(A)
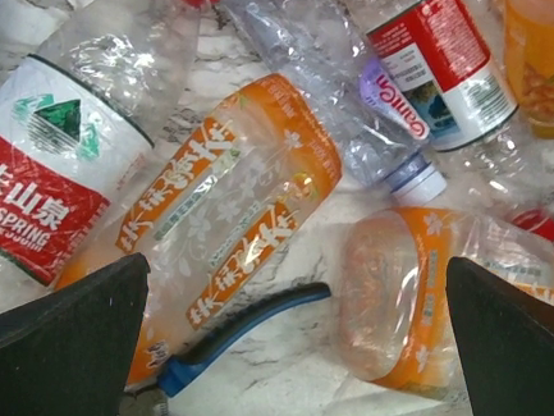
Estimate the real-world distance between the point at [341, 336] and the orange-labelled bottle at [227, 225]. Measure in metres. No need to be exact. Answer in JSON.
{"estimate_m": 0.09}
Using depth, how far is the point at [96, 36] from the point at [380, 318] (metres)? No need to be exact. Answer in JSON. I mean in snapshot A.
{"estimate_m": 0.20}
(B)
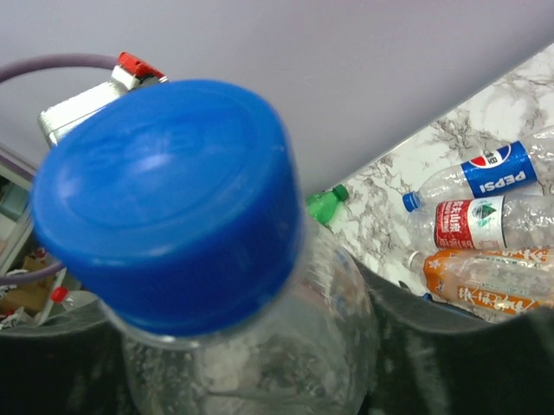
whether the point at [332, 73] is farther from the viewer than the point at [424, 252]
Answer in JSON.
{"estimate": true}
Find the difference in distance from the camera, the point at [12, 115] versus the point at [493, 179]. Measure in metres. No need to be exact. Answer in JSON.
{"estimate_m": 0.11}
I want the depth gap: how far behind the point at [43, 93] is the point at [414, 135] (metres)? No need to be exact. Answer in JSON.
{"estimate_m": 0.10}
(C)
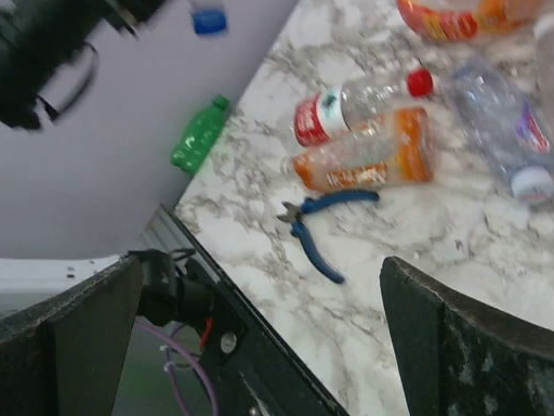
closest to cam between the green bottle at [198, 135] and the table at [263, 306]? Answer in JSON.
{"estimate": "table"}
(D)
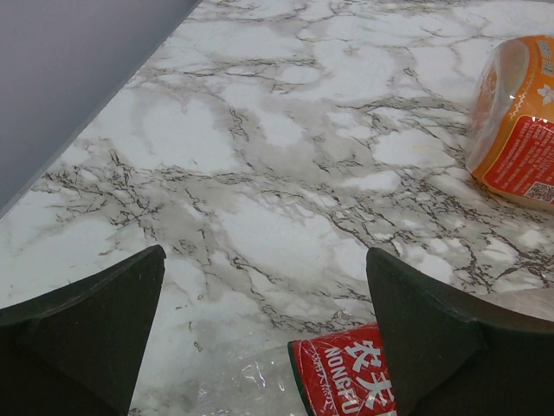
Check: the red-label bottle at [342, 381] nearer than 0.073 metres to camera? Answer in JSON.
{"estimate": false}
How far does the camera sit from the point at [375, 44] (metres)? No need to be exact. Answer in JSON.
{"estimate_m": 0.33}
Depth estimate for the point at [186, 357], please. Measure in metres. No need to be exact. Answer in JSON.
{"estimate_m": 0.19}
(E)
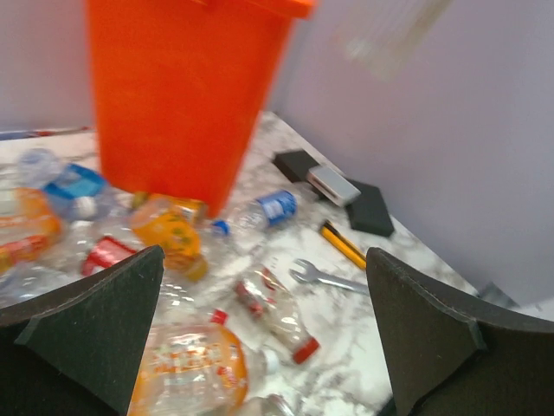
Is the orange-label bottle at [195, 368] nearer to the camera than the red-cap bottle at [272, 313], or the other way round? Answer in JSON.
{"estimate": "orange-label bottle"}
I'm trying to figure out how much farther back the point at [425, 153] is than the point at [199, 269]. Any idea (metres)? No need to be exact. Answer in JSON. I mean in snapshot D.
{"estimate_m": 0.04}
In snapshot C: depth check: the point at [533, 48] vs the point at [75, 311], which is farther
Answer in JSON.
{"estimate": "point at [533, 48]"}
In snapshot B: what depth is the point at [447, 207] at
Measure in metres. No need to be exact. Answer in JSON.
{"estimate_m": 0.47}
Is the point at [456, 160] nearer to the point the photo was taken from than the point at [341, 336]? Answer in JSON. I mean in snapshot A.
{"estimate": false}
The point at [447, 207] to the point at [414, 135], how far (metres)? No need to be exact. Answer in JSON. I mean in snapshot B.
{"estimate_m": 0.24}
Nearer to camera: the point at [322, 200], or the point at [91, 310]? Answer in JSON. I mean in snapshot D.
{"estimate": "point at [91, 310]"}
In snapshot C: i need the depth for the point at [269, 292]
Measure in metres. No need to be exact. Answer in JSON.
{"estimate_m": 0.58}
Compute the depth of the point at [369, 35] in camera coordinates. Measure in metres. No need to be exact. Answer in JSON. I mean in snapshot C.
{"estimate_m": 0.63}
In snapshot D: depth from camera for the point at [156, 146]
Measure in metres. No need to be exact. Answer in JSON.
{"estimate_m": 0.27}
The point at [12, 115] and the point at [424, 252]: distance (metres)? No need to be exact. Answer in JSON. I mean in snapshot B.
{"estimate_m": 0.70}
